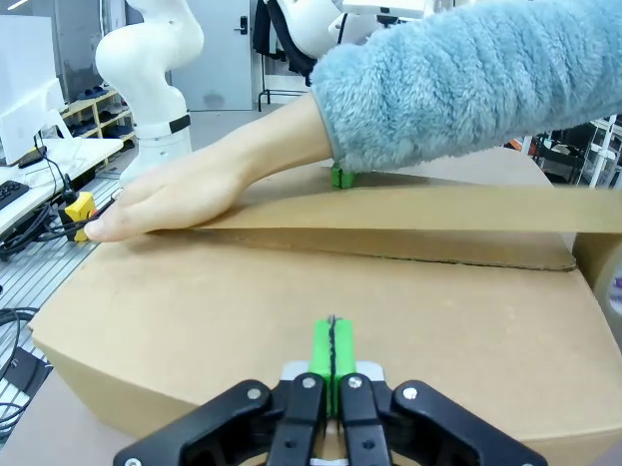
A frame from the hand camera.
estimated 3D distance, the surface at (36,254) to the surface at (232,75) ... 141 inches.
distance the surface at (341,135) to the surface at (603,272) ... 8 inches.
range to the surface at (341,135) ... 9 inches.
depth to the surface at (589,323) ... 7 inches.
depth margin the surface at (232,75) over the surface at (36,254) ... 121 inches.
